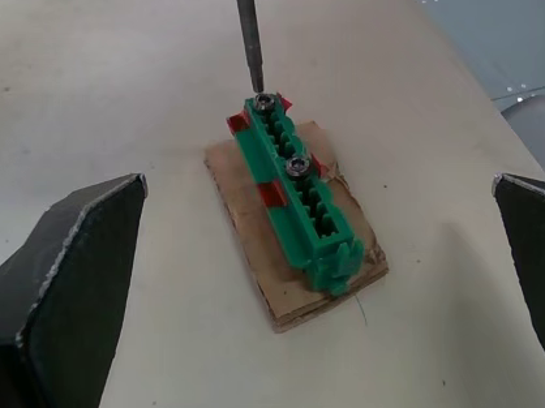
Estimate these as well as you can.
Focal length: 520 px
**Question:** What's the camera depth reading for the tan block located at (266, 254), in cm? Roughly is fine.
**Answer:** about 12 cm

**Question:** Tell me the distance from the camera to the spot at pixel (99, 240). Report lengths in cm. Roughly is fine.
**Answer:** about 8 cm

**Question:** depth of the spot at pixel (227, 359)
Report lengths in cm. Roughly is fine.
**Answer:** about 11 cm

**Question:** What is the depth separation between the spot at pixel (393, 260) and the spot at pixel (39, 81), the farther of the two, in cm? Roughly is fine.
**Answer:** about 4 cm

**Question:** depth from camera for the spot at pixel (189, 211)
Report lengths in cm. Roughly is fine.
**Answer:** about 13 cm

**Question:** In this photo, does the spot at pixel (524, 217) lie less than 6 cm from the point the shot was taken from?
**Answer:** no

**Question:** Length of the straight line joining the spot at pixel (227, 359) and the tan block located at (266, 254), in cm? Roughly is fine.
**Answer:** about 2 cm

